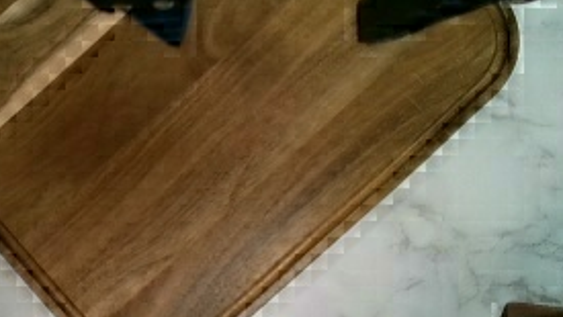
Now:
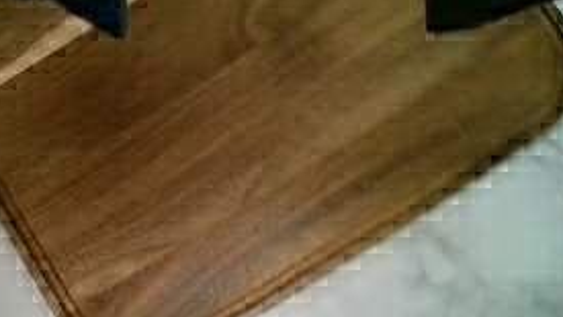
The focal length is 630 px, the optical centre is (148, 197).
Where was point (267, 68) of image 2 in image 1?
[230, 78]
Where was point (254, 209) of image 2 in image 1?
[242, 209]
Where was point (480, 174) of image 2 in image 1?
[441, 141]
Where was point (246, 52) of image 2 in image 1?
[209, 67]
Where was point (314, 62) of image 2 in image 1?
[271, 65]
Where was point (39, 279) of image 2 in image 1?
[57, 310]
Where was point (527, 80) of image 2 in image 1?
[467, 47]
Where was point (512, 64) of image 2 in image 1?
[452, 34]
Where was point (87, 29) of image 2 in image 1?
[58, 72]
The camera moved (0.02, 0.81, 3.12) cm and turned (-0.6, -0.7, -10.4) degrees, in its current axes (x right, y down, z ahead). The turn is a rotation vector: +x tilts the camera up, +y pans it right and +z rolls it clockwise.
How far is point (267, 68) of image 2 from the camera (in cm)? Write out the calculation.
Match in image 1: (230, 78)
Lens distortion: small
Corrected for the turn = (230, 78) rotated by (0.6, 0.7, 10.4) degrees = (259, 88)
Shift in y = 88 − 68 = 20 px
Pixels from centre = 88 − 197 = -109 px
Depth = (focal length × move down − pixels from centre × move ahead) / shift = (630 × 0.81 − (-109) × 3.12) / 20 = (510.3 − (-340.08)) / 20 = 850.38 / 20 = 42.5 cm
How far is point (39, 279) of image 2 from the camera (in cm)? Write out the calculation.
Match in image 1: (57, 310)
Lens distortion: small
Corrected for the turn = (57, 310) rotated by (0.6, 0.7, 10.4) degrees = (47, 286)
Shift in x = 47 − 39 = 8 px, too small to triangulate
Depth ≈ 41.8 cm
